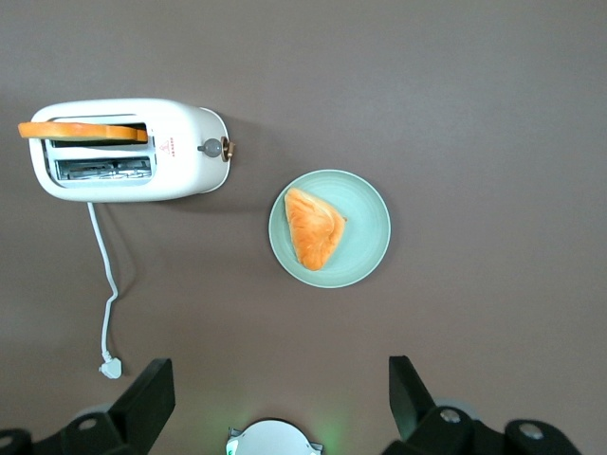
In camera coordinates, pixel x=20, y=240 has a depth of 67.0 centimeters.
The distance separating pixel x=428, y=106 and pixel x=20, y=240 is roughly 75.9 centimeters.
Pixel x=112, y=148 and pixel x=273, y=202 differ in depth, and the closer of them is pixel x=112, y=148.
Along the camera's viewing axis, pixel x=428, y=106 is 57.5 centimeters out.
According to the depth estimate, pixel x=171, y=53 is 58.7 centimeters from the camera.
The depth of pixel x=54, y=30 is 59.3 centimeters.
